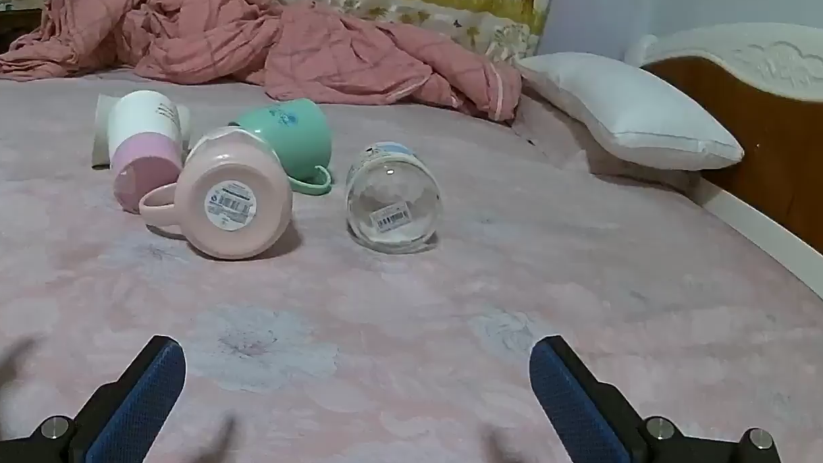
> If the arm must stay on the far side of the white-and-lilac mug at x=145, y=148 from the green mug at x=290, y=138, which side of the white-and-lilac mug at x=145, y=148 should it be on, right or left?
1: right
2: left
2
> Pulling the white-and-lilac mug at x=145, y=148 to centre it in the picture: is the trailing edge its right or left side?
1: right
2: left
2
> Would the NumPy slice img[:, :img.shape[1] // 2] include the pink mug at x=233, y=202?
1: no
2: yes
2
